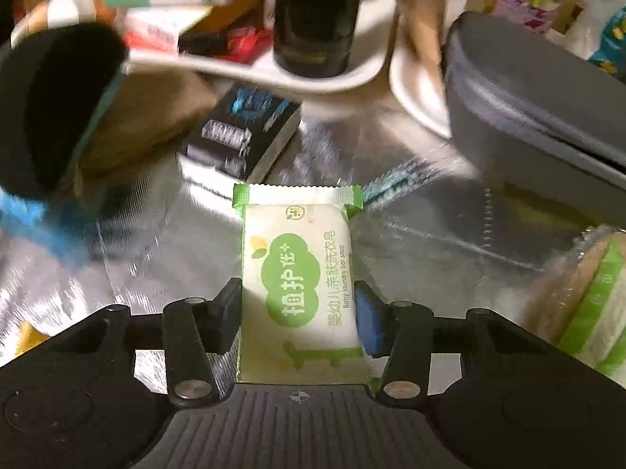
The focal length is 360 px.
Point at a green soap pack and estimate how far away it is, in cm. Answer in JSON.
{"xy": [299, 336], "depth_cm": 12.1}
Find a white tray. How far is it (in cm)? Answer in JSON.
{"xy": [379, 4], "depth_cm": 34.6}
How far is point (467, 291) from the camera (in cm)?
19.0
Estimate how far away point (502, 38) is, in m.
0.205
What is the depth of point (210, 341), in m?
0.091
